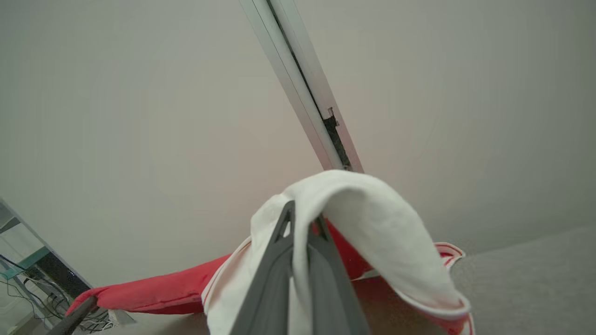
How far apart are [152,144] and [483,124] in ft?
1.858

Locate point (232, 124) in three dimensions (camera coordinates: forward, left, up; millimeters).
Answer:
(402, 113, 73)

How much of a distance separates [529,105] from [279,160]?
36.6 centimetres

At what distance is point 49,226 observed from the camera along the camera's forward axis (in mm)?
658

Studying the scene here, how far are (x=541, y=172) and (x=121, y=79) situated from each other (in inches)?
27.68

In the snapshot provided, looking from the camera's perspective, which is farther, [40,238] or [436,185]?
[40,238]

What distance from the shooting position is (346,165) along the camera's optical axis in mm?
398

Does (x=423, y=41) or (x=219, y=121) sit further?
(x=219, y=121)

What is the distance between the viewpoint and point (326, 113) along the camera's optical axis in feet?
1.211

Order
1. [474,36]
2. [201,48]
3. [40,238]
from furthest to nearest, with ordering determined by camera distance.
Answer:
1. [40,238]
2. [201,48]
3. [474,36]

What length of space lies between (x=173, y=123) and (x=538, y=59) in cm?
55.6

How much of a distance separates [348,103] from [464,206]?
25.3 cm

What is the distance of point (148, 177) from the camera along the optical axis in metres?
0.490

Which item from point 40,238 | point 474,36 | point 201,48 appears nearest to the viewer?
point 474,36

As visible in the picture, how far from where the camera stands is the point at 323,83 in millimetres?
351

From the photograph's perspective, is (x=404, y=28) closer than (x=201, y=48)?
Yes

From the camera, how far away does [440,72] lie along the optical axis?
0.305 m

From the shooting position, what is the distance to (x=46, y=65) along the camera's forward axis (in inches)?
16.82

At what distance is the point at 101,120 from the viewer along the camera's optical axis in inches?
18.14

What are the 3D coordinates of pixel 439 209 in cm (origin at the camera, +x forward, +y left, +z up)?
(38.2, -23.9, -7.3)

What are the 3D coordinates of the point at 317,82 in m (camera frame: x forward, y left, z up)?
(0.352, -0.032, 0.129)

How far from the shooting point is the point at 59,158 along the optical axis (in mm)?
536
